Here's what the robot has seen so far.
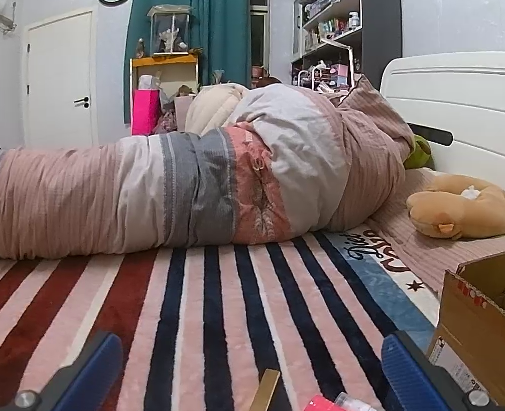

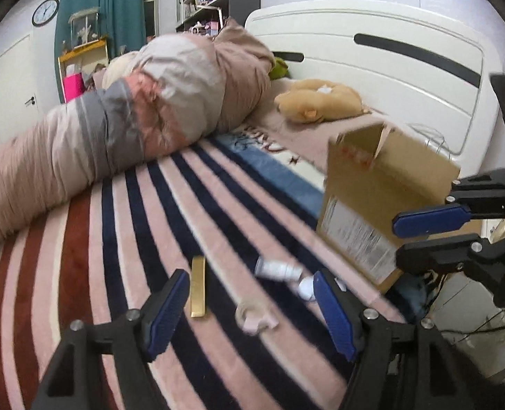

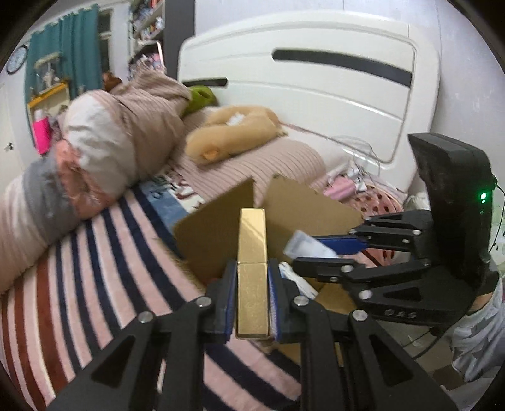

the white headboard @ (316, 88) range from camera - 545 millimetres
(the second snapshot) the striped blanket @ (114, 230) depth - 344 millimetres
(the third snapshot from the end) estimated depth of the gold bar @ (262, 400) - 286 millimetres
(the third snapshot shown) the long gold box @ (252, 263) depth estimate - 110 millimetres
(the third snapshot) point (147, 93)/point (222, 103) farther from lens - point (222, 103)
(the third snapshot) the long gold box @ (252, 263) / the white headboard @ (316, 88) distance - 673 millimetres
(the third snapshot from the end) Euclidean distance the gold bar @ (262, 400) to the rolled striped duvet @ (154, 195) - 433 millimetres
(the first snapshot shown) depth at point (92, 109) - 2732 millimetres
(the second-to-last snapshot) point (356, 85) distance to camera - 692 millimetres
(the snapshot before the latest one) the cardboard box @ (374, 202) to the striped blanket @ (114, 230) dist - 423 millimetres
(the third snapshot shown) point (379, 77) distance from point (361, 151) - 263 millimetres
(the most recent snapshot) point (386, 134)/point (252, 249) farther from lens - point (386, 134)
